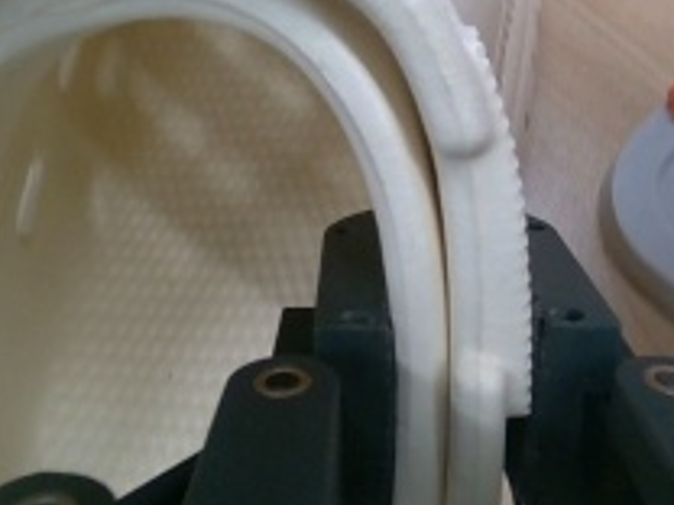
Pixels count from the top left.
The camera is separated from the point at <630, 69> by 6.4 inches.
The point at <322, 202> sits 6.5 inches from the camera.
The point at <196, 360> appears at a camera distance of 6.3 inches.
Measured from the camera, the point at <597, 208> is 6.1 inches away.
The depth of the point at <354, 390> is 3.0 inches.
